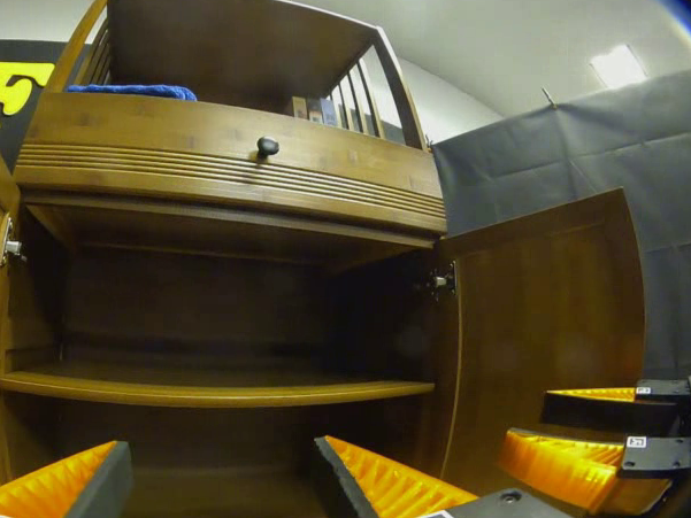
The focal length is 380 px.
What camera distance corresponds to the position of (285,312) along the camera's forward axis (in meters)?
0.759

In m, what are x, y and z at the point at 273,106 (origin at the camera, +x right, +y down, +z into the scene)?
(-0.164, -0.463, 0.893)

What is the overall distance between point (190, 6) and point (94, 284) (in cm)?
69.0

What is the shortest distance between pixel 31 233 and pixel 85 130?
6.26 inches

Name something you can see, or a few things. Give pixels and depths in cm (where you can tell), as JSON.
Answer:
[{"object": "blue cloth", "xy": [136, 90], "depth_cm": 39.5}, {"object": "wooden shoe cabinet", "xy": [219, 164], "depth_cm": 38.7}, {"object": "dark knob", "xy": [267, 148], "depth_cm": 40.7}, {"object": "shelf", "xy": [214, 386]}]

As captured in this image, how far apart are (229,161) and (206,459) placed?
669 millimetres

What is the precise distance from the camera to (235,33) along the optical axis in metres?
0.649

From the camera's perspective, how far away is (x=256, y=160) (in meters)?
0.414

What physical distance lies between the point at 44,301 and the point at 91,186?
0.245m

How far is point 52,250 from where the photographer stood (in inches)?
16.49

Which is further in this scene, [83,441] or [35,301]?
[83,441]

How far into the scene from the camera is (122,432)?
551 mm

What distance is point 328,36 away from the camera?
70.1 centimetres

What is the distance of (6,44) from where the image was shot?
1.830 ft

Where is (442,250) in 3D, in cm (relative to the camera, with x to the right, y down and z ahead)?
(14.2, -1.4, 52.5)

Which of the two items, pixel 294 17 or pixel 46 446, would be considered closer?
pixel 46 446

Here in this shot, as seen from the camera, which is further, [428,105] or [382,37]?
[428,105]

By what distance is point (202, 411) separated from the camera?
0.644 metres
